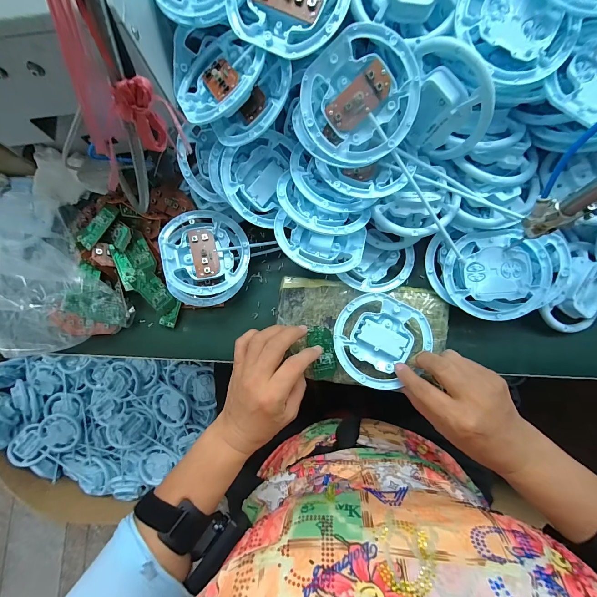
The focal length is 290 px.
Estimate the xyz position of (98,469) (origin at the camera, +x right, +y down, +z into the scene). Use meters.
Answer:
(-0.546, 0.467, 0.804)

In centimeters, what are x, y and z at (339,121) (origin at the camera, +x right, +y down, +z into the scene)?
(3.8, -16.4, 27.4)

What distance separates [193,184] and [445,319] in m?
0.333

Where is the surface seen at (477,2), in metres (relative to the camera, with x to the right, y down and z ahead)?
(0.159, -0.264, 0.263)

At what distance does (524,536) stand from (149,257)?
0.437m

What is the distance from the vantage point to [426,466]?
0.320 meters

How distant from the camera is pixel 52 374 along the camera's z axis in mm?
827

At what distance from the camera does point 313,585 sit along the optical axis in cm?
16.8

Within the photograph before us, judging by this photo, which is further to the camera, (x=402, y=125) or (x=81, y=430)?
(x=81, y=430)

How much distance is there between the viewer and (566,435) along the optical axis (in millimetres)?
773

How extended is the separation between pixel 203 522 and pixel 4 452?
2.792ft

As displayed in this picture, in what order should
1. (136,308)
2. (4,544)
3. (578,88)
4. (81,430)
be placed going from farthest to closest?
(4,544)
(81,430)
(136,308)
(578,88)

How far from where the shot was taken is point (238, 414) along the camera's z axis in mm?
296

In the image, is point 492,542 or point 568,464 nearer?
point 492,542

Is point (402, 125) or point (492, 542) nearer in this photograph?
point (492, 542)

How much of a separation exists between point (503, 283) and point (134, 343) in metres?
0.466

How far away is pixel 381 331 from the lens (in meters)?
0.339

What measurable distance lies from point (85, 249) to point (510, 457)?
50.2cm

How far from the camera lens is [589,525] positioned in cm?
24.5

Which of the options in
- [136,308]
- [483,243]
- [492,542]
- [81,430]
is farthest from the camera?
[81,430]

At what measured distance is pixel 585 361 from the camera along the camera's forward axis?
1.187ft

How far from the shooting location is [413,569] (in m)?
0.176
